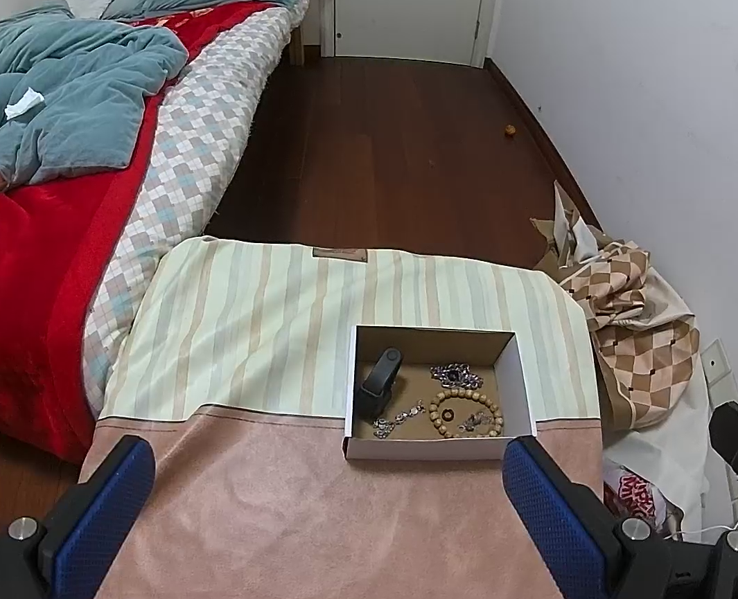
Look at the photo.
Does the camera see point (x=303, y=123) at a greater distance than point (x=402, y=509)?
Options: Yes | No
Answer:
Yes
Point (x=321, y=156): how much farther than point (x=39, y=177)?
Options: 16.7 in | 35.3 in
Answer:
35.3 in
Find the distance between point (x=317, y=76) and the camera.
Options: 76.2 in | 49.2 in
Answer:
76.2 in
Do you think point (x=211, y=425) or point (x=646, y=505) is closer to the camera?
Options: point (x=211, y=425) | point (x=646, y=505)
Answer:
point (x=211, y=425)
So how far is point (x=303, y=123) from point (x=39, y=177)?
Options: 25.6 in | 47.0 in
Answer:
47.0 in
